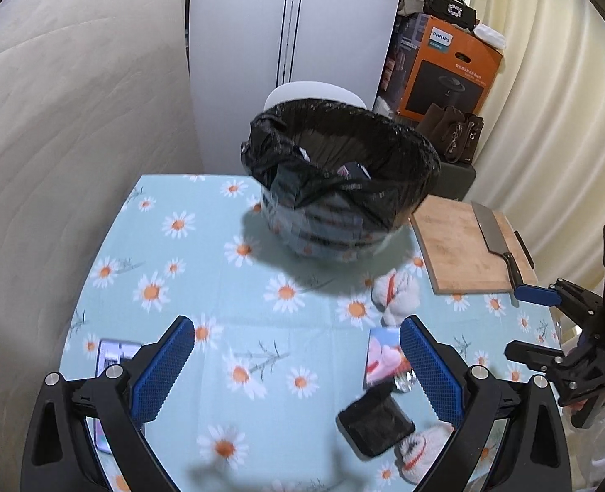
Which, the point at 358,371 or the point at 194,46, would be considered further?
the point at 194,46

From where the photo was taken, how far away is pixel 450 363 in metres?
0.072

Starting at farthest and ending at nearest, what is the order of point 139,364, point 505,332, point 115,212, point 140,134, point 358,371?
point 140,134 > point 115,212 > point 505,332 > point 358,371 > point 139,364

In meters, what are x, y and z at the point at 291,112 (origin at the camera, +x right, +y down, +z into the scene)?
(-0.017, -0.209, 0.361)

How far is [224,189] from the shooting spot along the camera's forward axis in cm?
48.1

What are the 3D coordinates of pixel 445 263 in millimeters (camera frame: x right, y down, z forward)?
(261, 31, 416)

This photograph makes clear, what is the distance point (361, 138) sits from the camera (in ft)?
1.391

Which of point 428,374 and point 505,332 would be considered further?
point 505,332

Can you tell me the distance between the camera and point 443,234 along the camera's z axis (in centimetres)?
46.3

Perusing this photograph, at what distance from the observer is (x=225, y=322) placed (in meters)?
0.319

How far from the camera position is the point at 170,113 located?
638 mm

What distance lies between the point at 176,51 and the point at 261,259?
725 millimetres

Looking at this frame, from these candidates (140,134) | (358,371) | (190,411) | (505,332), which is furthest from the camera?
(140,134)

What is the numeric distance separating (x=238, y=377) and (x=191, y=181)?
0.391 meters

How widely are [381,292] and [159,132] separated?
2.275 ft

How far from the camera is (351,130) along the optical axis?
1.374 ft

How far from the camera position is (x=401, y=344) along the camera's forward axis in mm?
108

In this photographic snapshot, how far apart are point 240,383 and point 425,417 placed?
10.00 inches

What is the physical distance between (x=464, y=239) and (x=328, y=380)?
0.402 meters

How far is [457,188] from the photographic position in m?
1.030

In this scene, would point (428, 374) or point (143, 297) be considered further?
point (143, 297)

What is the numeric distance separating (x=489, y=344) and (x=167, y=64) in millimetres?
1025

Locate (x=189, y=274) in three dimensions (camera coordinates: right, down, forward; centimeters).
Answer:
(-16.8, 4.2, 35.5)
